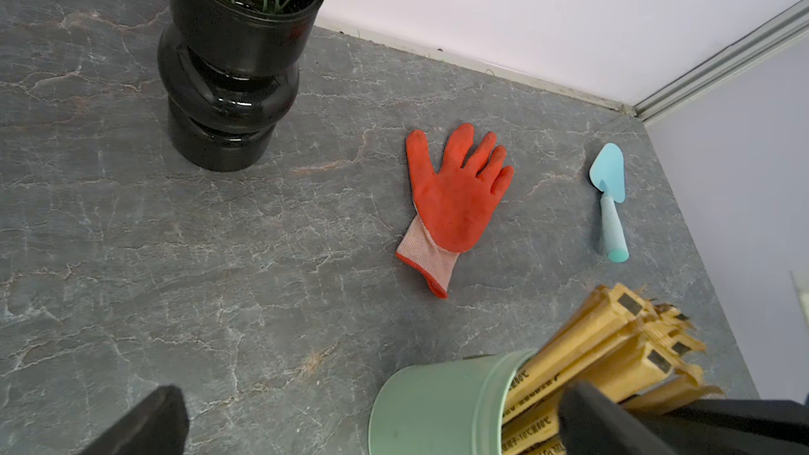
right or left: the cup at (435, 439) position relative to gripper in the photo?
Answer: Right.
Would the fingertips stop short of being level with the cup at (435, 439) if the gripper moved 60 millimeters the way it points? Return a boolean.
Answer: True
